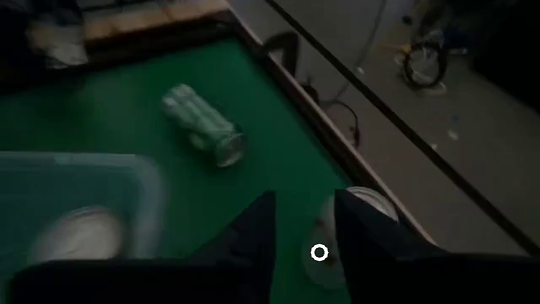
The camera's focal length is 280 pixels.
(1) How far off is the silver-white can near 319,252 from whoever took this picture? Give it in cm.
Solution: 25.0 cm
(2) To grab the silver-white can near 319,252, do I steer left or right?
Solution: right
